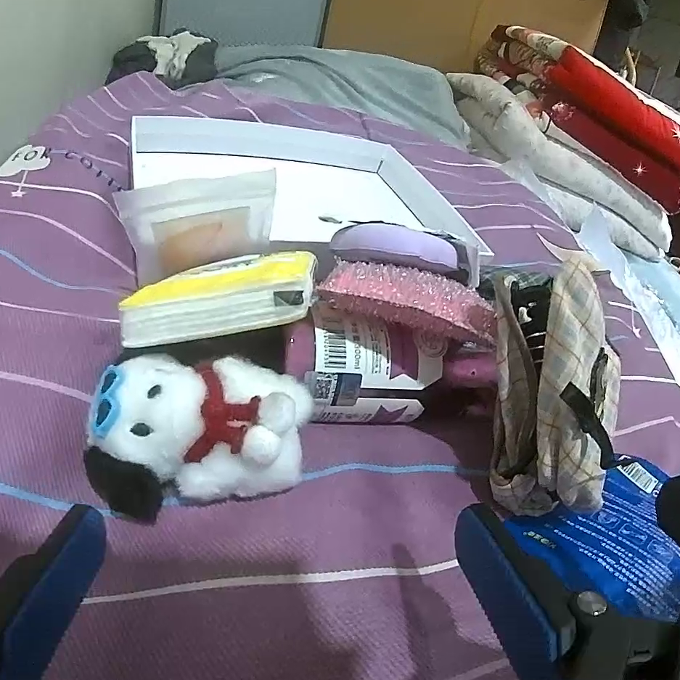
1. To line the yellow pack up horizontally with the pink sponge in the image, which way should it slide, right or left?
Right
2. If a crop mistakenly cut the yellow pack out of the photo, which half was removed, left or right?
Left
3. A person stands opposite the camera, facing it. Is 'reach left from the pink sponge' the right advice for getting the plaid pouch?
Yes
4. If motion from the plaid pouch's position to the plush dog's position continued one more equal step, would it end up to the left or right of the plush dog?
Left
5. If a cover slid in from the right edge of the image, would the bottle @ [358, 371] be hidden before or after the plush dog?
Before
